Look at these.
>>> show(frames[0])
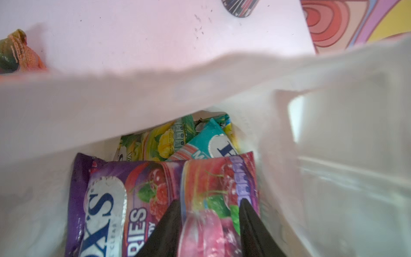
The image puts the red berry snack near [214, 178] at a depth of 0.12 meters.
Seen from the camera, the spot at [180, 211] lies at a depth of 0.11 meters.
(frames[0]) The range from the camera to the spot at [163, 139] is 0.18 meters.
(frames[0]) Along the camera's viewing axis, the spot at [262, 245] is 0.06 meters out.
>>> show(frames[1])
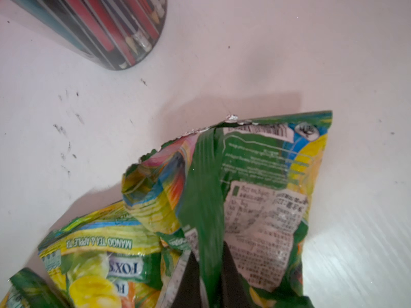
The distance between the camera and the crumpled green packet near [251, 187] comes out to 0.08 meters.
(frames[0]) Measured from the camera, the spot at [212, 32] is 0.31 meters away.
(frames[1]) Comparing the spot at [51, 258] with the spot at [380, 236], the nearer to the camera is the spot at [380, 236].
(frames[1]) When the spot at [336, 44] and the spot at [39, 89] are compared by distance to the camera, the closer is the spot at [336, 44].
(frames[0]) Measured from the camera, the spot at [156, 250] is 0.06 meters away.
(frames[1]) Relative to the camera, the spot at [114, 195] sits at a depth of 0.16 meters.
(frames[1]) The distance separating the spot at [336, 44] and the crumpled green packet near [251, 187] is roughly 0.10 meters.
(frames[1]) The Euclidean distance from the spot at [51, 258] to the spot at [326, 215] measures 0.22 meters.
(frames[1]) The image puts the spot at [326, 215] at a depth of 0.11 meters.
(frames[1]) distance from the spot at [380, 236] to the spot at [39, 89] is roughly 0.30 meters
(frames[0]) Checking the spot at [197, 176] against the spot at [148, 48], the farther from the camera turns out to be the spot at [148, 48].
